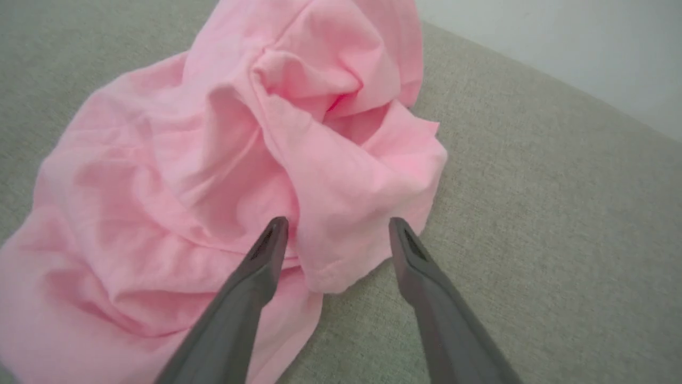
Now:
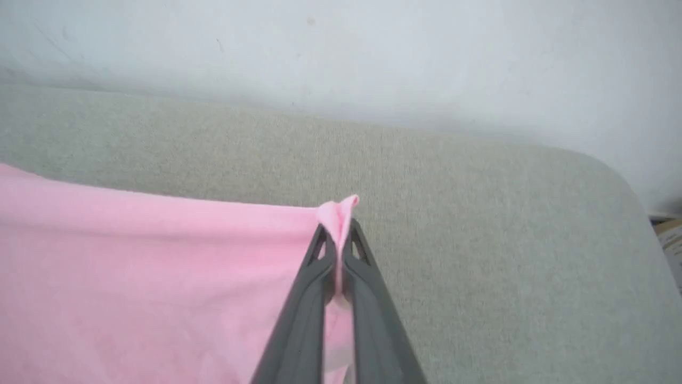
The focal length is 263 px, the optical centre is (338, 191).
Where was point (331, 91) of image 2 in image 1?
[542, 56]
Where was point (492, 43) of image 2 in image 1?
out of view
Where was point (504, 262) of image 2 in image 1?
out of view
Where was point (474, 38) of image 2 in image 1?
out of view
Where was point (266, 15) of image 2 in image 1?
out of view
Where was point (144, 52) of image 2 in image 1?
out of view
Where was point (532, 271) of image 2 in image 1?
out of view
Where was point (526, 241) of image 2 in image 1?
out of view
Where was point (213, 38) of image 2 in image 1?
out of view
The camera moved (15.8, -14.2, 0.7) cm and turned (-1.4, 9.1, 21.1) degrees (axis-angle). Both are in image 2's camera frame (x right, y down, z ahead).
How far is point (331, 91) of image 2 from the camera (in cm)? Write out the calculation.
In image 1: (542, 56)
Lens distortion: too large to triangulate
Estimated depth ~ 40.0 cm
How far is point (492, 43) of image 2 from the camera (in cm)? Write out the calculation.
In image 1: out of view, so can't triangulate
Estimated depth ~ 31.3 cm
